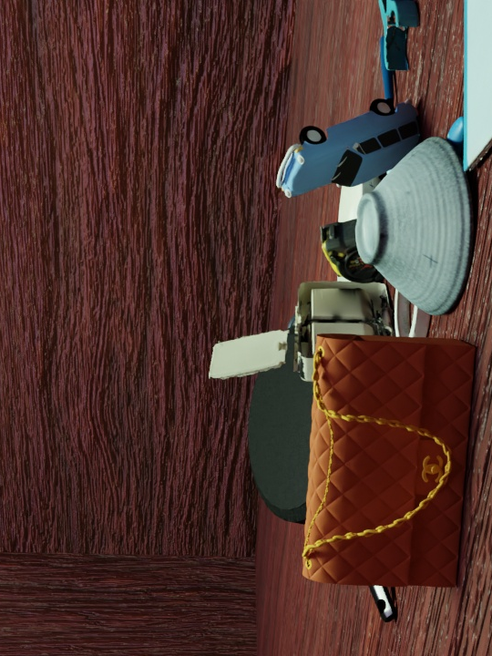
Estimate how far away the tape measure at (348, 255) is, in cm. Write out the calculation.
Opposite edges: (332, 223), (362, 283)
Real size ~ 6.8 cm
Apparent size = sqrt((362 - 332)**2 + (283 - 223)**2) = 67 px
Focal length ~ 840 px
Distance = focal length * real size / apparent size = 840 * 6.8 / 67 = 85.3 cm
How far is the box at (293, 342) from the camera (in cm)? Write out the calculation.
Opposite edges: (210, 378), (380, 282)
Real size ~ 19.8 cm
Apparent size = sqrt((380 - 210)**2 + (378 - 282)**2) = 195 px
Distance = focal length * real size / apparent size = 840 * 19.8 / 195 = 85.3 cm
